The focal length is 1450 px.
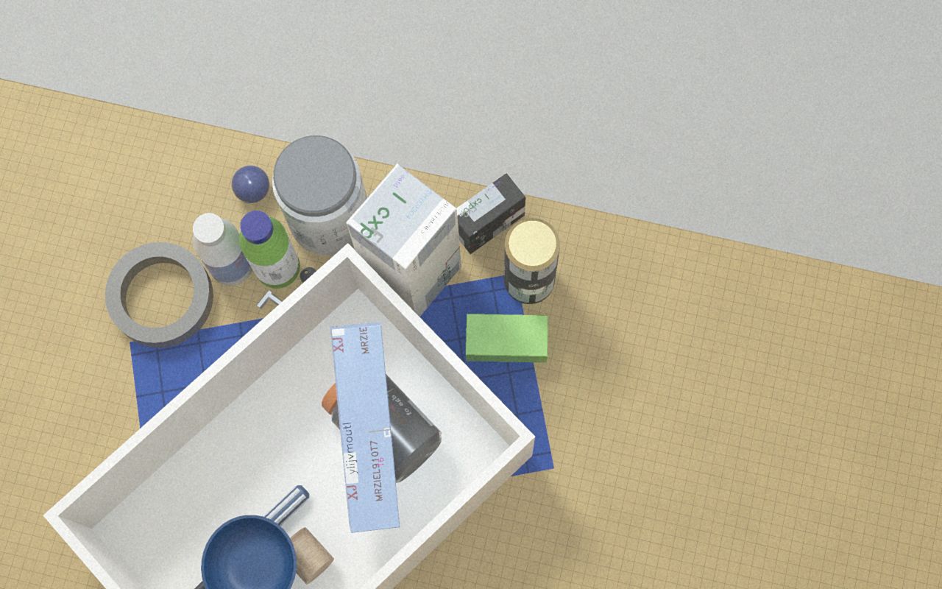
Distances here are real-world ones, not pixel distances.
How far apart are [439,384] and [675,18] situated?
4.062ft

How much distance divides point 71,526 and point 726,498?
637 mm

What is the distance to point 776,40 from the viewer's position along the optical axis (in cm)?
249.5

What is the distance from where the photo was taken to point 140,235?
5.023 feet

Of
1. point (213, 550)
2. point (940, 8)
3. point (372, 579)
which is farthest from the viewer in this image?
point (940, 8)

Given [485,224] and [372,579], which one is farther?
[485,224]

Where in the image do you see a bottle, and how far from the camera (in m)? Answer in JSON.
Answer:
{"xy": [220, 249], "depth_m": 1.416}

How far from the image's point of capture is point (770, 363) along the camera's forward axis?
148.4cm

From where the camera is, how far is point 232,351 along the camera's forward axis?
1373 mm

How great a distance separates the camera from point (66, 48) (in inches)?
98.91

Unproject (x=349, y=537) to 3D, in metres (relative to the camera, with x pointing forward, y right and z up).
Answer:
(1.442, -0.121, -0.242)

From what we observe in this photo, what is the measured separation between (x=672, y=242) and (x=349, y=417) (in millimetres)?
401

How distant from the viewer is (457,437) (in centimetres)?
146.6

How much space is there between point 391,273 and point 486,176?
3.538 ft

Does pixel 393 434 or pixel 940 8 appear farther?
pixel 940 8

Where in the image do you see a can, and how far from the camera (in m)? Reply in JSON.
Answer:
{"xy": [530, 260], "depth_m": 1.376}

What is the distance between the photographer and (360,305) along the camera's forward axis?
4.932ft

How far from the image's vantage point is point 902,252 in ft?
7.853

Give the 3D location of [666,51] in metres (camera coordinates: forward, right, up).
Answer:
(2.493, 0.337, 0.419)
